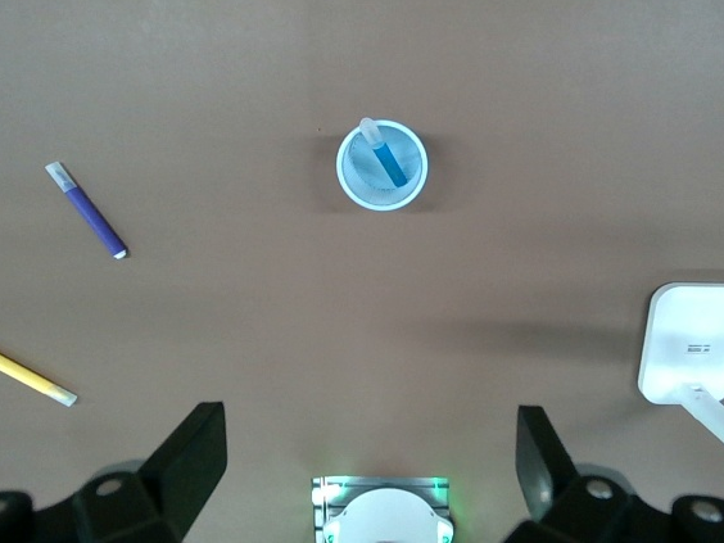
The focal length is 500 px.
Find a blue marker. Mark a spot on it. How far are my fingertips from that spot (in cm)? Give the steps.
Where the fingertips would meet: pixel (375, 417), depth ≈ 16.4 cm
Blue marker: pixel (76, 195), depth ≈ 59.1 cm
Forward = object depth - fingertip depth = 59.1 - 16.4 = 42.7 cm
Right of the fingertips ≈ -38.8 cm
Down from the fingertips ≈ -10.9 cm
Total distance = √(forward² + right² + down²) = √(42.7² + (-38.8)² + (-10.9)²) = 58.7 cm
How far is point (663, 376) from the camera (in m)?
0.643
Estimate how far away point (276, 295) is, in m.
0.634
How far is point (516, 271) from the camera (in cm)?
62.6
